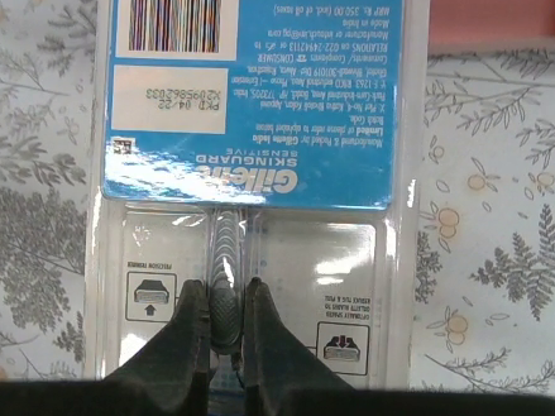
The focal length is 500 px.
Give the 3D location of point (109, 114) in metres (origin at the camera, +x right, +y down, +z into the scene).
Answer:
(-0.047, -0.026, 0.137)

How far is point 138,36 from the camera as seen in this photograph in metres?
0.136

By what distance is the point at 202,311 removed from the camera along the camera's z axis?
11.6 centimetres

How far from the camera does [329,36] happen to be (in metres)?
0.135

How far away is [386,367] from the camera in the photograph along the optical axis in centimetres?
15.6

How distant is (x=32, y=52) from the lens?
1.189 feet

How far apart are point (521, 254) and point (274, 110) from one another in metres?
0.201

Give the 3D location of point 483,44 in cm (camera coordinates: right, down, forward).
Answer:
(10.4, -8.2, 26.4)

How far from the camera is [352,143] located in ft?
0.444

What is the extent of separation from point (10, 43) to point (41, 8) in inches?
1.44

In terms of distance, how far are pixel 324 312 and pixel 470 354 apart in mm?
164

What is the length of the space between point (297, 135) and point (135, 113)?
0.149ft

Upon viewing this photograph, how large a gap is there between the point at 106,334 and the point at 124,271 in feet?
0.077

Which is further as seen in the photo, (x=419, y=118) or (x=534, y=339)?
(x=534, y=339)

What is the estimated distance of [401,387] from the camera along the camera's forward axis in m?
0.157

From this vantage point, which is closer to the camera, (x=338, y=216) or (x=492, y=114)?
(x=338, y=216)

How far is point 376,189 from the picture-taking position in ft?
0.443

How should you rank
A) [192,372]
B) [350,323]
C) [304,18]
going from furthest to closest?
1. [350,323]
2. [304,18]
3. [192,372]

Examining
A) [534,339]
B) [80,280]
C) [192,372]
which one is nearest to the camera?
[192,372]

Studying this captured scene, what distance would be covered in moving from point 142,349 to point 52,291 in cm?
29.8

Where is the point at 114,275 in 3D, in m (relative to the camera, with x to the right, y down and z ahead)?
(-0.054, 0.022, 0.161)

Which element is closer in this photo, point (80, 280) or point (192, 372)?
point (192, 372)

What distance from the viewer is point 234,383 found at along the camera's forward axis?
0.455 feet
